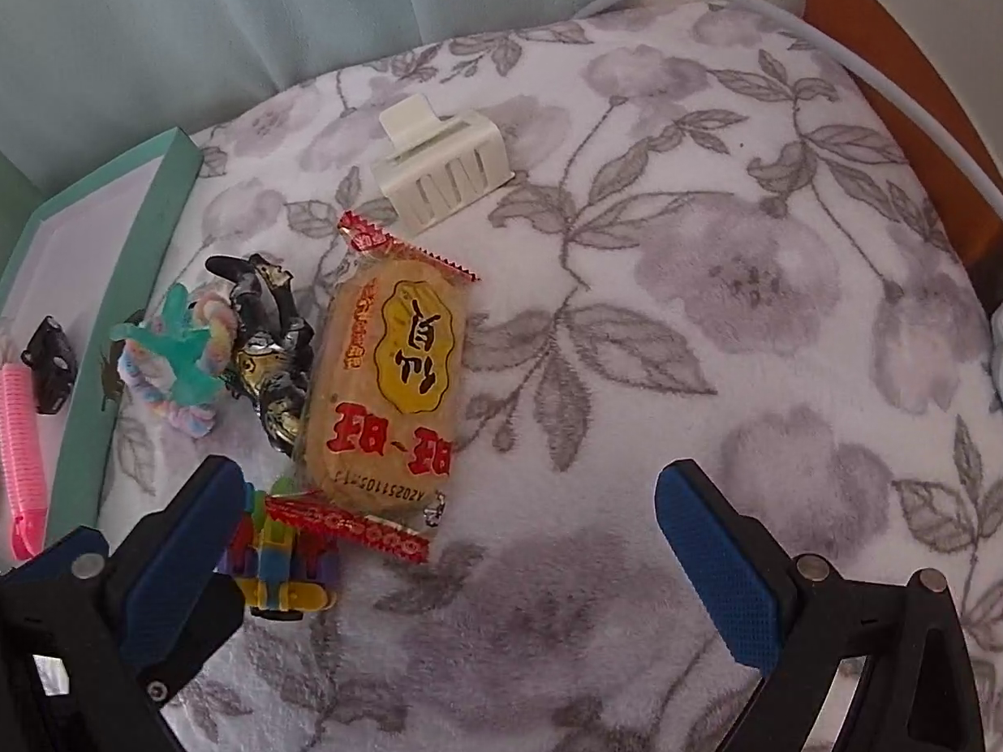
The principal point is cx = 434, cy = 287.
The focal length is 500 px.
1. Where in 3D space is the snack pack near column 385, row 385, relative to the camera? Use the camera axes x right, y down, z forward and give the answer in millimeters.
(-17, 20, 138)
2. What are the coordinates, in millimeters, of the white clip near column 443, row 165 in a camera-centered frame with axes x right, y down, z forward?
(-1, -56, 182)
